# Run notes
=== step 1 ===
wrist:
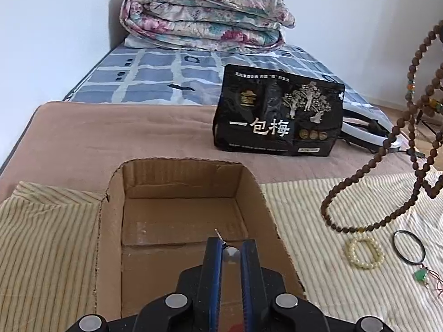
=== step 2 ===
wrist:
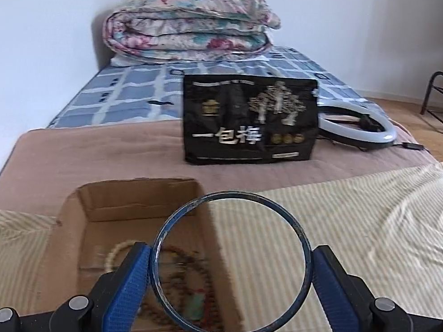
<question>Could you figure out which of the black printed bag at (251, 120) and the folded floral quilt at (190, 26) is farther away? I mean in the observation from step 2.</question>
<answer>The folded floral quilt.</answer>
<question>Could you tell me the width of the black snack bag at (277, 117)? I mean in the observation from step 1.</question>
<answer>~14.9 cm.</answer>
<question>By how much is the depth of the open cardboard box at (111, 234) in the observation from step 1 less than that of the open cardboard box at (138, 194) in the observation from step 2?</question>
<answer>6.6 cm.</answer>
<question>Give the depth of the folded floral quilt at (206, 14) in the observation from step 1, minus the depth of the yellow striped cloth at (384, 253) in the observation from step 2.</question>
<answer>67.8 cm.</answer>
